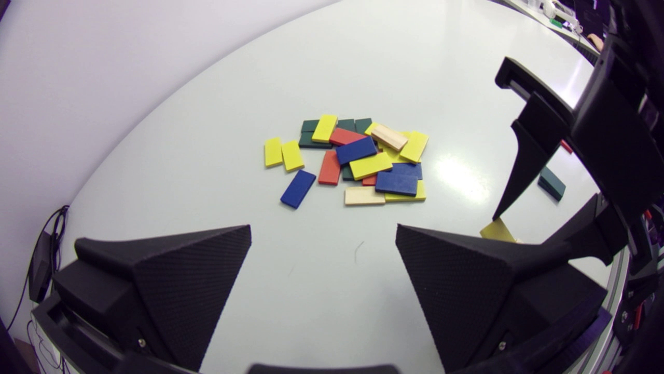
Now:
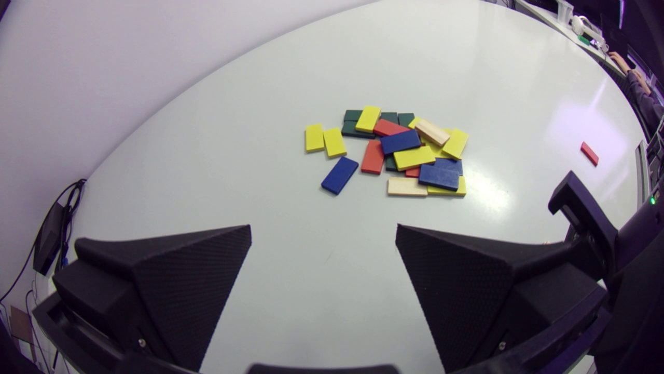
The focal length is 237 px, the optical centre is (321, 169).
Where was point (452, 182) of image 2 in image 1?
[410, 187]
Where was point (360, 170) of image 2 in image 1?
[317, 182]
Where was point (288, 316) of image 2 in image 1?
[260, 327]
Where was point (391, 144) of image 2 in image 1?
[347, 153]
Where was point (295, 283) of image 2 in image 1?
[263, 296]
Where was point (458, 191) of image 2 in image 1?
[417, 196]
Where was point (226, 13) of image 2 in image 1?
[188, 28]
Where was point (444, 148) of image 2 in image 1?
[401, 153]
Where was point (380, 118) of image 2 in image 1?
[336, 127]
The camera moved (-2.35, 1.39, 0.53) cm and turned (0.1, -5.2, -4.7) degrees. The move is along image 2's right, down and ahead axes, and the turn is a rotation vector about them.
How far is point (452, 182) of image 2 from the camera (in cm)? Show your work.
Match in image 1: (410, 187)
Lens distortion: too large to triangulate
Estimated depth ≈ 20.8 cm
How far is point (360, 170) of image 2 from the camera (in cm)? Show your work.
Match in image 1: (317, 182)
Lens distortion: small
Corrected for the turn = (317, 182) rotated by (-0.1, 5.2, 4.7) degrees = (337, 183)
Shift in x = 337 - 360 = -23 px
Pixels from centre = 337 - 321 = 16 px
Depth = (focal length × move right - pixels from centre × move ahead) / shift = (237 × (-2.35) - 16 × 0.53) / (-23) = (-556.95 - 8.48) / (-23) = -565.43 / (-23) = 24.6 cm
